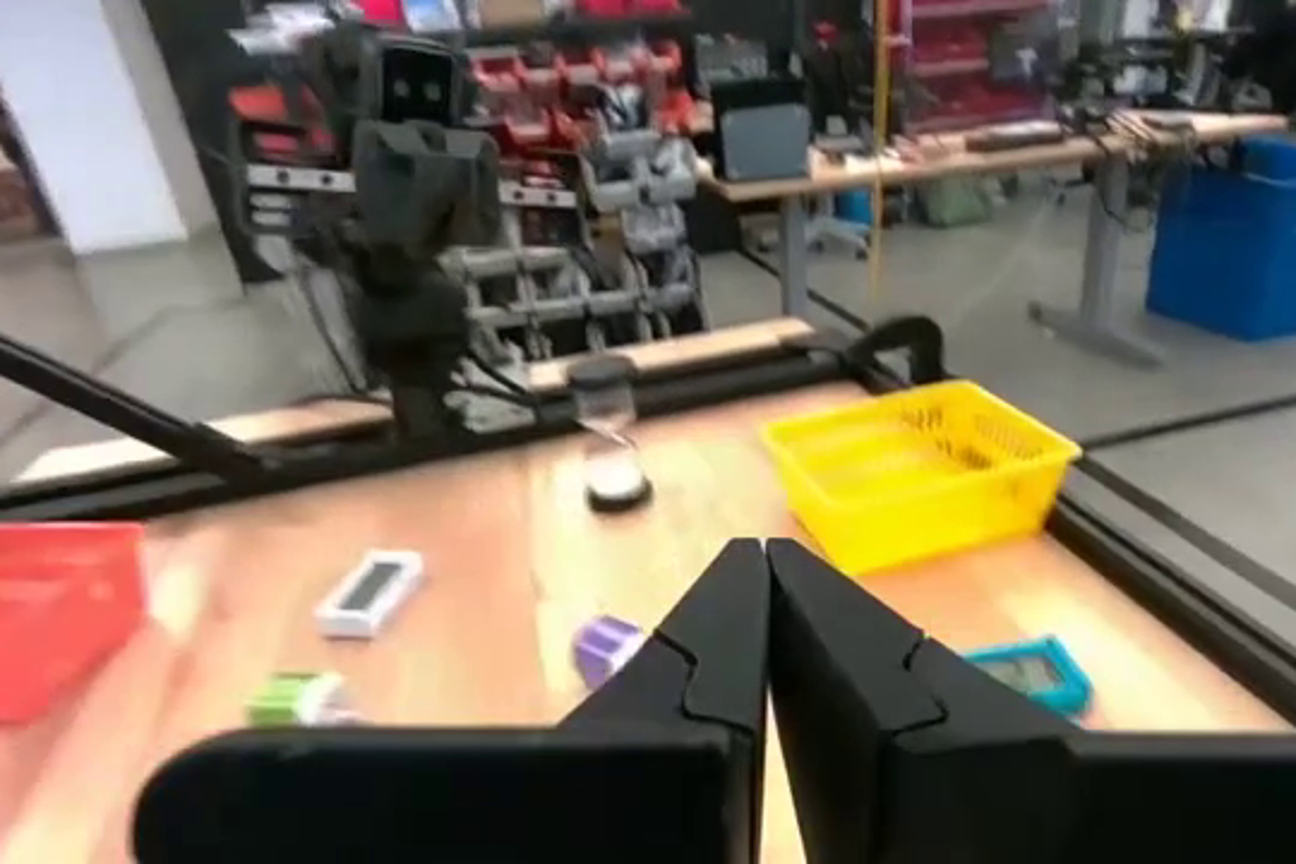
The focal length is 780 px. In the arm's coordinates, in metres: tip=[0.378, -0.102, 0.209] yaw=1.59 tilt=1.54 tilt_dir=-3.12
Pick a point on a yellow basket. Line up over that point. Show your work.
Yellow basket: pixel (882, 471)
Going straight down, the gripper lands: below the image
Error right in the image ~ 0.104 m
Error up in the image ~ 0.377 m
Image right, in the arm's axes = (cos(yaw), sin(yaw)) = (cos(1.59), sin(1.59)) = (-0.019, 1.000)
Image up, in the arm's axes = (-sin(yaw), cos(yaw)) = (-1.000, -0.019)
Move = error right * image right + error up * image up = 0.104 * (-0.019, 1.000) + 0.377 * (-1.000, -0.019) = (-0.379, 0.097) m
Target = tip + move = (0.378, -0.102) + (-0.379, 0.097) = (-0.001, -0.005) m
Distance to move = sqrt((-0.379)**2 + 0.097**2) = 0.391 m
Lined up to begin with (within 0.02 m)? 0.391 >= 0.02, so no
